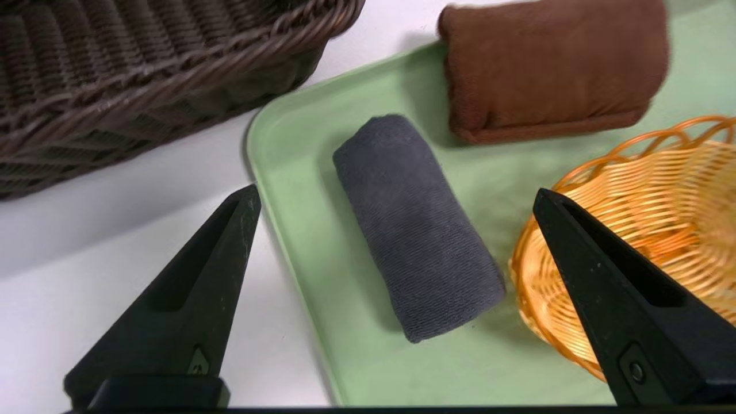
(1) If you measured from the camera, how much farther would the spot at pixel 314,107 be than the rolled dark-grey cloth towel at 420,229 (centimetres)? Answer in JSON.
Solution: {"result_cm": 6.7}
(2) If you measured from the camera, how much farther would the spot at pixel 261,305 be than the spot at pixel 656,341 (centimetres)? Answer in JSON.
Solution: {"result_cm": 15.6}
(3) If you measured from the camera, how much farther would the spot at pixel 59,212 be than the spot at pixel 171,326 (centimetres)? Answer in JSON.
Solution: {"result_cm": 16.9}
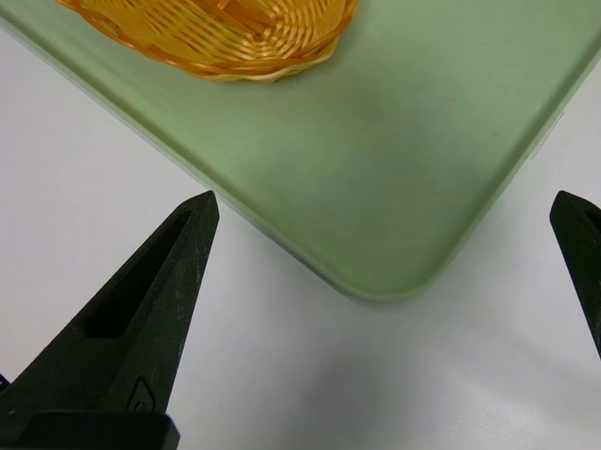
(4) If you measured from the camera, how much farther would the wicker basket at 213,27 be than the spot at pixel 405,383 (centimetres)? Answer in JSON.
Solution: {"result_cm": 3.7}
